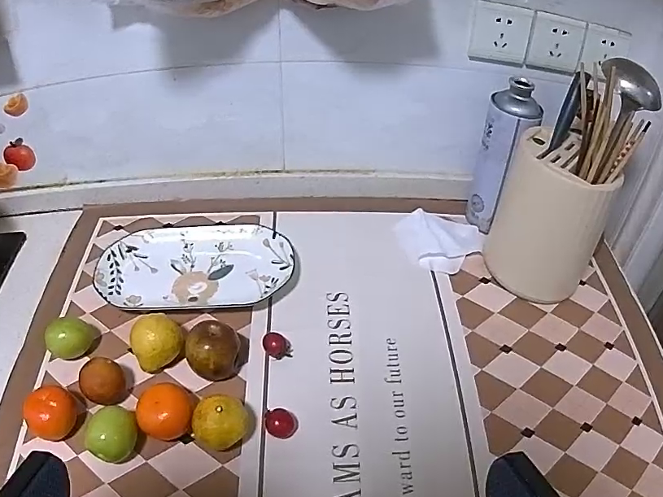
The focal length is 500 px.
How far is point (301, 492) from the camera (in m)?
0.479
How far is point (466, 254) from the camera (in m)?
0.687
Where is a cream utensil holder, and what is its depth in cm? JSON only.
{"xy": [549, 220], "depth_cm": 53.8}
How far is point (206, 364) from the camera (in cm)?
54.2
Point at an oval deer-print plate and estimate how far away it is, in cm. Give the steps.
Location: (197, 268)
Opposite edges: (95, 272), (294, 263)
Span in pixels = √((294 − 95)² + (272 − 263)²) = 199 px
Physical span ≈ 27.4 cm
Depth = focal length × physical span / span in pixels = 500 × 27.4 / 199 = 68.8 cm
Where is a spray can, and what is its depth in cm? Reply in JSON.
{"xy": [513, 110], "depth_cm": 57.5}
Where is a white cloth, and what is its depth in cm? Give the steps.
Location: (436, 241)
Opposite edges: (394, 230), (472, 253)
Span in pixels = √((472 − 394)² + (253 − 230)²) = 81 px
Physical span ≈ 11.9 cm
Depth = focal length × physical span / span in pixels = 500 × 11.9 / 81 = 73.5 cm
